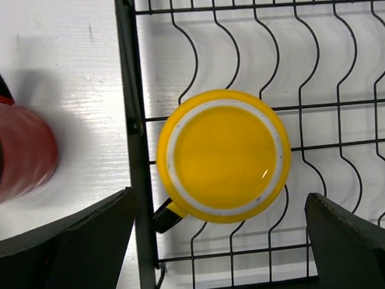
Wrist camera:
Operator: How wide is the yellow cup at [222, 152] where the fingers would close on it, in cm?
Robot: 8.1 cm.
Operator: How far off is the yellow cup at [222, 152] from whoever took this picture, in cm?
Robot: 18.5 cm.
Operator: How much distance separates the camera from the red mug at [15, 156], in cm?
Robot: 21.2 cm.
